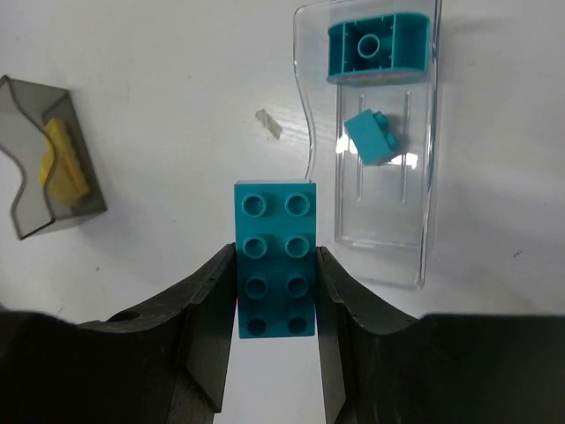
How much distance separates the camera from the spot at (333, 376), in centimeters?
7.8
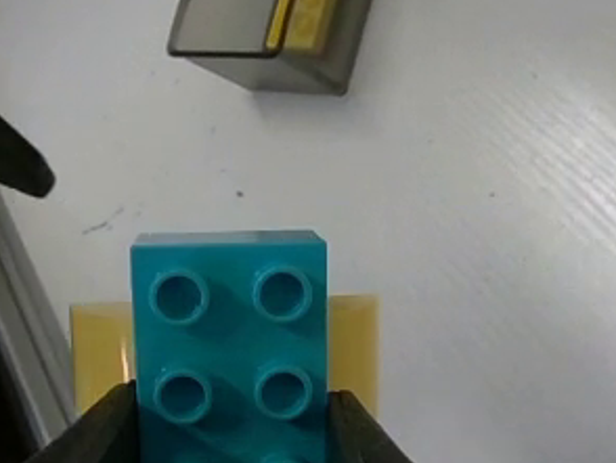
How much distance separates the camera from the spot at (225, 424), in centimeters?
12.9
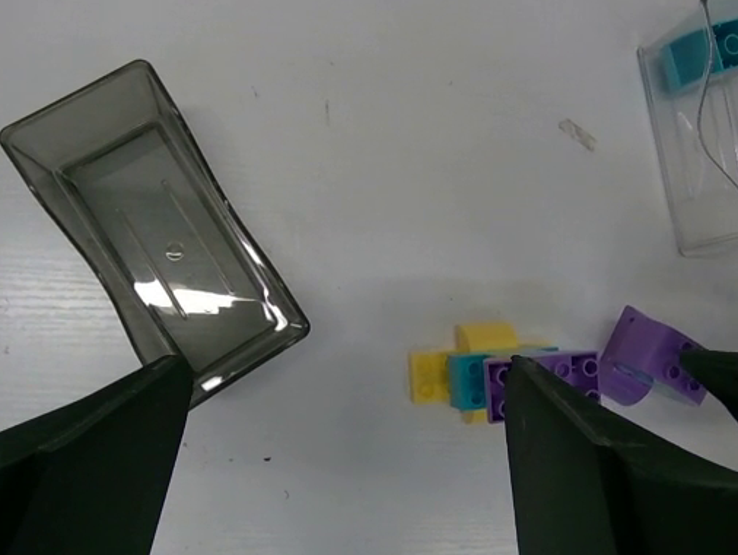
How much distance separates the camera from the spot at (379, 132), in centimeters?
37.2
